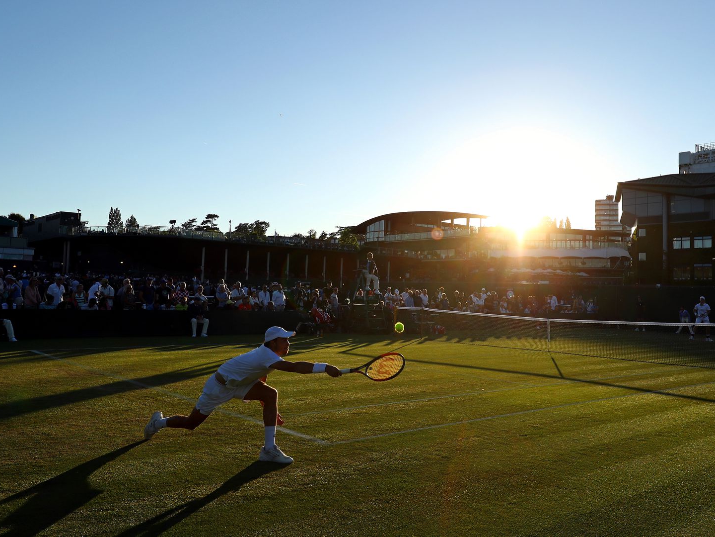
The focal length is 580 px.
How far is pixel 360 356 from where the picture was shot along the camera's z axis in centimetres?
1700

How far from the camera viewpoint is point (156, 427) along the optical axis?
7195 mm

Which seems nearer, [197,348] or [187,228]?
[197,348]

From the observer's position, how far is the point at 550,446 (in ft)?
24.4

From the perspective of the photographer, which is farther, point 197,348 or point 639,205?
point 639,205

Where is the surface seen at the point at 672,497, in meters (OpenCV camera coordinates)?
(3.00, 2.18, 5.57)

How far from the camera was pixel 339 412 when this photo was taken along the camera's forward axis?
930cm

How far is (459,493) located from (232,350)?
1298 cm

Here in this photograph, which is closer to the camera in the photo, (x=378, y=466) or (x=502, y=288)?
(x=378, y=466)

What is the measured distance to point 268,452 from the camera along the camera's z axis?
21.6ft

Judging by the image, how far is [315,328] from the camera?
25812 mm

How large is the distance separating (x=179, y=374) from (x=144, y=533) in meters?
8.61

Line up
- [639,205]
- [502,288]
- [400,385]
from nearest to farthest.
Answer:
[400,385]
[502,288]
[639,205]

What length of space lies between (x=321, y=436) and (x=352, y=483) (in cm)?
195

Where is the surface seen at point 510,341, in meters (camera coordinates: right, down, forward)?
(6.26, 3.00, 23.87)

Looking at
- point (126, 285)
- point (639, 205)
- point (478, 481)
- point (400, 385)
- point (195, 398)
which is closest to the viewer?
point (478, 481)

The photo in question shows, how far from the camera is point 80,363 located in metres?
14.5

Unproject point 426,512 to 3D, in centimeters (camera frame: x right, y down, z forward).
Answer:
(62, 217, 519)

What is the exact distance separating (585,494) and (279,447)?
3.52 m

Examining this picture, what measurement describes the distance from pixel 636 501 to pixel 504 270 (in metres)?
56.1

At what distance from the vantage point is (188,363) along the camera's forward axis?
14.9 meters

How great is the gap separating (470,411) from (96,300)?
54.7 feet

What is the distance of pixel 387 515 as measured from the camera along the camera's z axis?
16.7 ft
